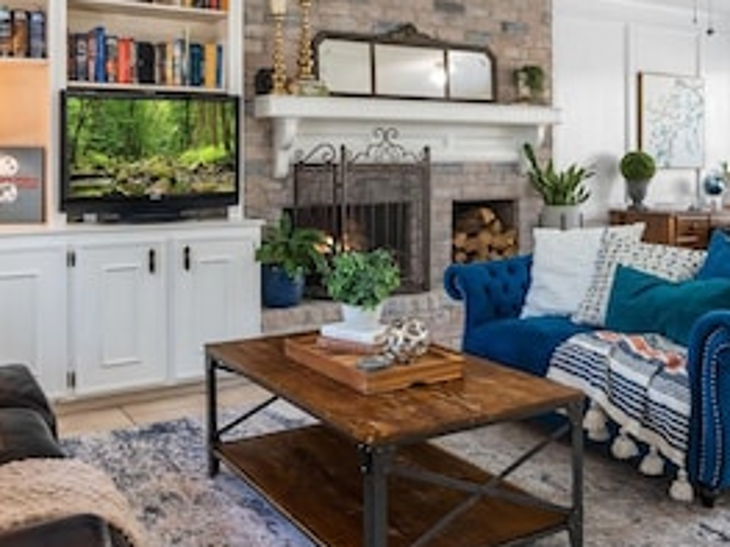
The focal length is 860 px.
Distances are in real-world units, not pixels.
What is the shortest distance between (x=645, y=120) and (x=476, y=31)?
1930mm

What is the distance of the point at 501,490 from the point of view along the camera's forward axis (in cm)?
264

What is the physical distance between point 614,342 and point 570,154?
3.52m

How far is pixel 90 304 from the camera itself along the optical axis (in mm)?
4142

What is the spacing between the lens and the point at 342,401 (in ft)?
8.22

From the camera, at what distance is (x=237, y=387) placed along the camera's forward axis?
174 inches

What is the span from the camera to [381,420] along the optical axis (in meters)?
2.30

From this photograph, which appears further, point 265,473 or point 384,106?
point 384,106

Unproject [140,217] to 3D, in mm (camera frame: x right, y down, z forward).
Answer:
(-1118, -292, 4320)

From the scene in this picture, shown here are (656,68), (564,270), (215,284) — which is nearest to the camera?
(564,270)

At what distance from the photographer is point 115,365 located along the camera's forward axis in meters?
4.23

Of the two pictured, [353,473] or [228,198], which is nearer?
[353,473]

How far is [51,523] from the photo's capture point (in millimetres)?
1387

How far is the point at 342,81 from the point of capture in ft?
16.9

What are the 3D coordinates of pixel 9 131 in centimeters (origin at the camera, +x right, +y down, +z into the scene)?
(-180, -73, 436)

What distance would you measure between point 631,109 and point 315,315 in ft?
10.8

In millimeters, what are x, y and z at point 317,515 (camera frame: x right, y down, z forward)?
(-130, 675, 2549)

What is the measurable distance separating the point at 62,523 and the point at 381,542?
0.99m

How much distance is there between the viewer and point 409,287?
5708mm

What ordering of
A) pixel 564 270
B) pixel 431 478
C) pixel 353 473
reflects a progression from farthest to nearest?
pixel 564 270, pixel 353 473, pixel 431 478

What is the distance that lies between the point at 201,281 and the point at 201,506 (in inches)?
64.0

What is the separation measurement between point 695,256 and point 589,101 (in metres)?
3.28

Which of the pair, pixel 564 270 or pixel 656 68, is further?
pixel 656 68
